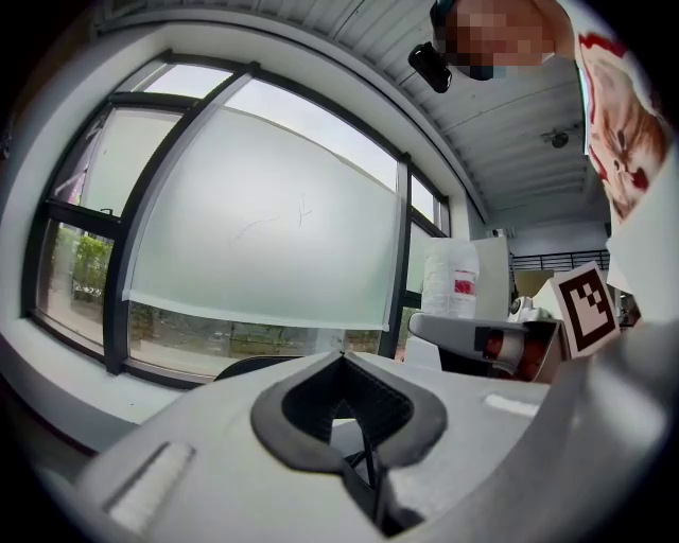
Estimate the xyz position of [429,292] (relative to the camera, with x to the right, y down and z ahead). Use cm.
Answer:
(38.5, 8.5, 64.7)

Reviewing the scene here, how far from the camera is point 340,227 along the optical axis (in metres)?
0.997

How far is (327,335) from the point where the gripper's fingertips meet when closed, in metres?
0.941

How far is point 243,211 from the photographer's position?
2.313 ft

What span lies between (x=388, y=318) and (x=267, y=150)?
4.516 ft

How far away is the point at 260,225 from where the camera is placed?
75.1 centimetres

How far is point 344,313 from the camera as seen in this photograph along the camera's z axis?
988 millimetres

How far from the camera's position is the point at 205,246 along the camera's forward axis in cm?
61.1

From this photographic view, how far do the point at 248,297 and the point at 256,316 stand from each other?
102 millimetres

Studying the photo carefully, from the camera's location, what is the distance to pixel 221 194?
64.3 cm

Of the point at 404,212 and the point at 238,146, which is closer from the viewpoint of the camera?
the point at 238,146

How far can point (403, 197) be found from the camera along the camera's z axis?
50.21 inches

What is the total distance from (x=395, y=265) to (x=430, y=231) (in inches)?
27.53

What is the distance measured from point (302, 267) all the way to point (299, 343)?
1.458 feet

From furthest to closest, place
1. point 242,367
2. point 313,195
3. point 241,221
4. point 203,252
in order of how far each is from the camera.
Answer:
point 313,195 → point 241,221 → point 203,252 → point 242,367

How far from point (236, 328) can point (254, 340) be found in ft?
0.388

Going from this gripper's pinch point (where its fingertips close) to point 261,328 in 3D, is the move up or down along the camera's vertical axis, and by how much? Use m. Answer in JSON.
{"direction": "down", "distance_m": 0.237}

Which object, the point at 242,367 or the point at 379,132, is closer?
the point at 242,367

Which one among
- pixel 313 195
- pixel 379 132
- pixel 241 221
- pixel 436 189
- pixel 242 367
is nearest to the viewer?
pixel 242 367

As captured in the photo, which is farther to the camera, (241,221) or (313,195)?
(313,195)

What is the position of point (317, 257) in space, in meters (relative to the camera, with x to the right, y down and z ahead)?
(-0.134, -0.090, 0.911)

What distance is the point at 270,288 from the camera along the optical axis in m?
0.767

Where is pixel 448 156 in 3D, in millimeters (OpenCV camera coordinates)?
(1158, -1262, 1312)

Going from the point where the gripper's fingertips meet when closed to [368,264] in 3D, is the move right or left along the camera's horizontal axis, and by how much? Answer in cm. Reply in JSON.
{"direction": "right", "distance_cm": 18.6}

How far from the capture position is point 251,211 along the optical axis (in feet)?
2.387

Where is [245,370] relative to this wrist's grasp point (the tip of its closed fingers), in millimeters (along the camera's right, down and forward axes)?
(-225, 170, 190)

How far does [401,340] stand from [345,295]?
67.5 cm
